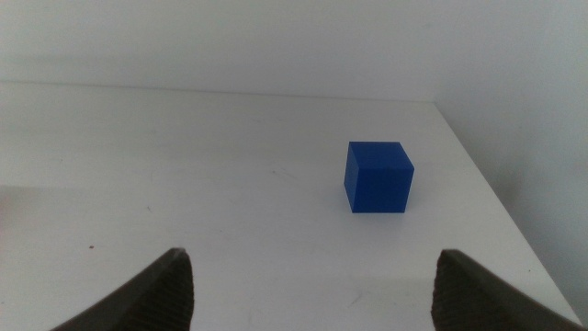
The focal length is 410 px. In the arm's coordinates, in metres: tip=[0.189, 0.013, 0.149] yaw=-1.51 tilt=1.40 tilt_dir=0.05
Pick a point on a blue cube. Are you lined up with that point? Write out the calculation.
Blue cube: at (380, 169)
Going straight down, the gripper lands: below the picture
Error right in the picture ≈ 0.079 m
Error up in the picture ≈ 0.237 m
Picture right, in the arm's axes = (cos(yaw), sin(yaw)) = (cos(-1.51), sin(-1.51)) = (0.061, -0.998)
Picture up, in the arm's axes = (-sin(yaw), cos(yaw)) = (0.998, 0.061)
Move = error right × picture right + error up × picture up = 0.079 × (0.061, -0.998) + 0.237 × (0.998, 0.061) = (0.241, -0.064) m
New position = tip + move = (0.189, 0.013) + (0.241, -0.064) = (0.430, -0.051) m
Length of the move = √(0.241² + (-0.064)²) = 0.249 m
Lined up (within 0.02 m)? 0.249 ≥ 0.02, so no
